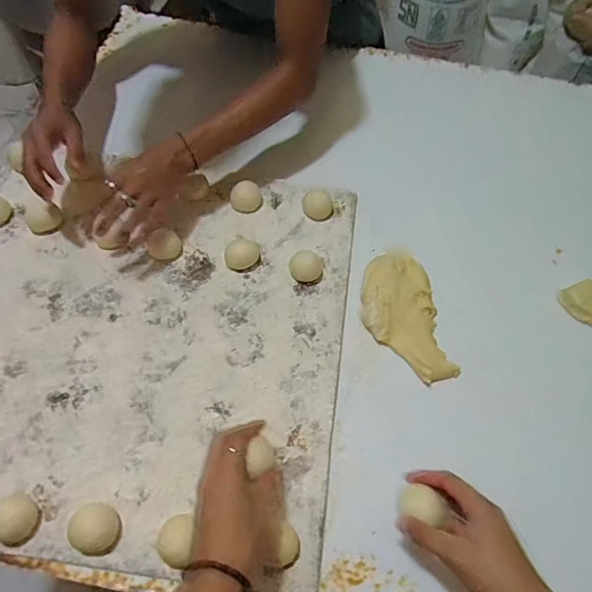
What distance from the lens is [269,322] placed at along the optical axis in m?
0.645

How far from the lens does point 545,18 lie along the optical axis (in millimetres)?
1857

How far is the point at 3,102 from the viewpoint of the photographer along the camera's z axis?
2.184 meters

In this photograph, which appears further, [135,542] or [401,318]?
[401,318]

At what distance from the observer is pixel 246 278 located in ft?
2.232

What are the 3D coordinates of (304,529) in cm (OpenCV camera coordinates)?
(1.0, 26.7, 52.9)

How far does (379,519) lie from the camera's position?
547mm

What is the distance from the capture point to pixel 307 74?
2.194 feet

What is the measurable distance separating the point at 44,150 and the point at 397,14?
182.8 cm

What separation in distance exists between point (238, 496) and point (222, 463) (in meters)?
0.034

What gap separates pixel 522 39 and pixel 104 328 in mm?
2111

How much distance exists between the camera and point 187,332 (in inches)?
24.94

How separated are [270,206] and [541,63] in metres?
1.785

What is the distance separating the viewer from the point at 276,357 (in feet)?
2.032

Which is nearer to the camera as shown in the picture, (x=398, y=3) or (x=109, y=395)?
(x=109, y=395)

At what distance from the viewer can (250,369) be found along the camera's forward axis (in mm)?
609

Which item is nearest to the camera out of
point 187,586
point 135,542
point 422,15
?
point 187,586

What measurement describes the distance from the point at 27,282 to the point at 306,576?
533 mm

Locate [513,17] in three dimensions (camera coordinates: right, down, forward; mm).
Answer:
(906, -1159, 1917)

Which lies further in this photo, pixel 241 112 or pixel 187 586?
pixel 241 112

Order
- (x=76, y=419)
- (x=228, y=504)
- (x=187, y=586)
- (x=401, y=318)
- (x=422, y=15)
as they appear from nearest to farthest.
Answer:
1. (x=187, y=586)
2. (x=228, y=504)
3. (x=76, y=419)
4. (x=401, y=318)
5. (x=422, y=15)

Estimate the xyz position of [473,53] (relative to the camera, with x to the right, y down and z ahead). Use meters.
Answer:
(0.801, -1.098, 2.086)
